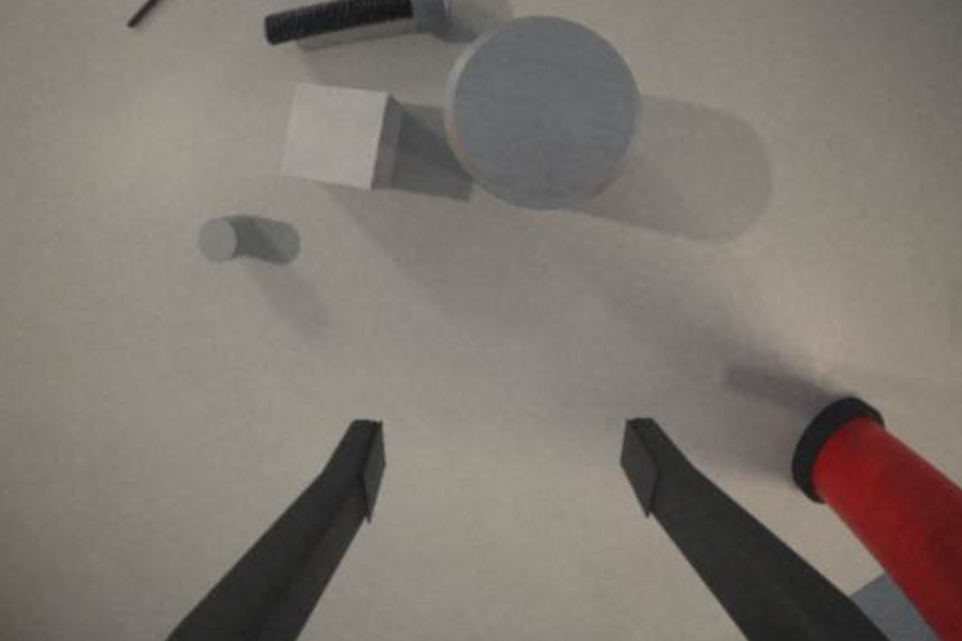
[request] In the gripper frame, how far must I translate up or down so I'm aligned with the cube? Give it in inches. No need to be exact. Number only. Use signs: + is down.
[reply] -4
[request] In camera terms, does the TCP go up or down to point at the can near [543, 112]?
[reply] up
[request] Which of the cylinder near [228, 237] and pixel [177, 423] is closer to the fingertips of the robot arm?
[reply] cylinder near [228, 237]
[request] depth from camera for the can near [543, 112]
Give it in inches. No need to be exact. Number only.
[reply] 7
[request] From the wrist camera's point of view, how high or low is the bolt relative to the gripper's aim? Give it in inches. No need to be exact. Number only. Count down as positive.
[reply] -6
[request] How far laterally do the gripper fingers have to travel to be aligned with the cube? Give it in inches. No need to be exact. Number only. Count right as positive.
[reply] -3
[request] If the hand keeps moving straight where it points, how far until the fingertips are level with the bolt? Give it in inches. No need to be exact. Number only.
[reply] 6
